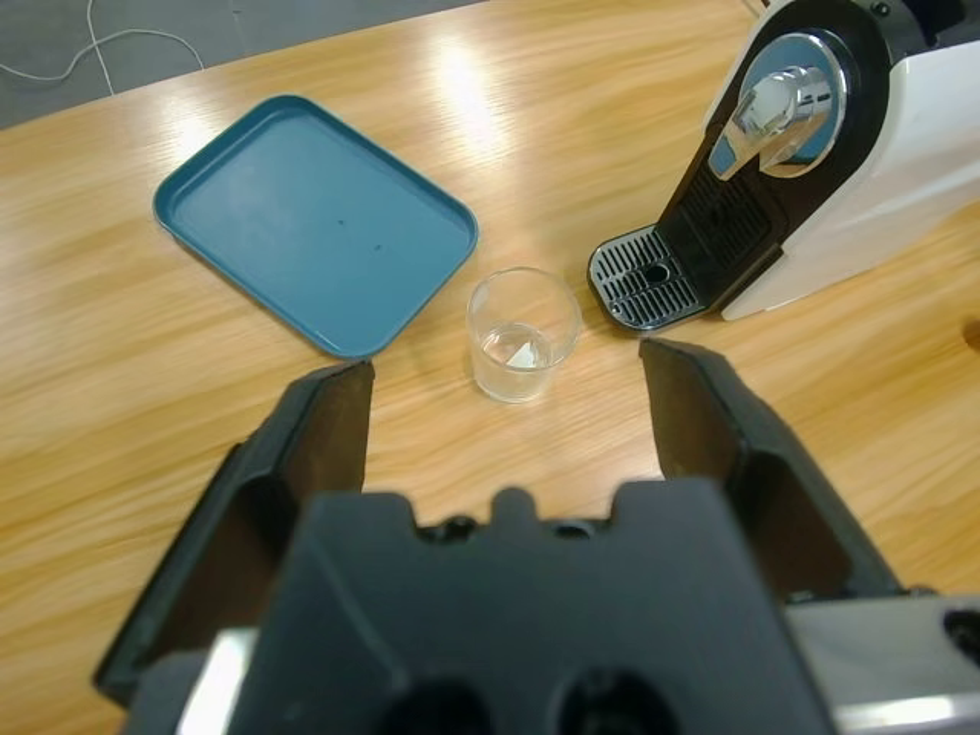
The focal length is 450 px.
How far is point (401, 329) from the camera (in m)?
0.354
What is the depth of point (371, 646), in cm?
4.5
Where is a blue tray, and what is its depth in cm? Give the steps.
Pixel: (311, 218)
Edge pixels: (256, 298), (373, 142)
Span in the image = sqrt((373 - 256)^2 + (298 - 142)^2) = 195 px
Real span: about 17.3 cm
Depth = focal length * real span / span in the image = 450 * 17.3 / 195 = 39.9 cm
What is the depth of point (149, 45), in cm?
138.1
